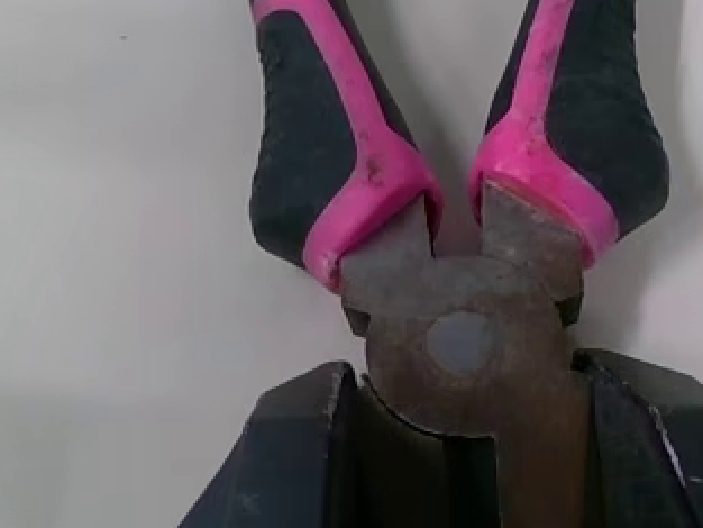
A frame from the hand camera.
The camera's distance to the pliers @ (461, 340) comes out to 0.088 m.
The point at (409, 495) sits 0.084 m from the camera.
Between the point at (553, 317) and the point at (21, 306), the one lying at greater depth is the point at (21, 306).
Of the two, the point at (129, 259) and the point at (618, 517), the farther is the point at (129, 259).
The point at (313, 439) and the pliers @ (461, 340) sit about 0.020 m from each other.
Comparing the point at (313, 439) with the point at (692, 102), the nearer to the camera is the point at (313, 439).
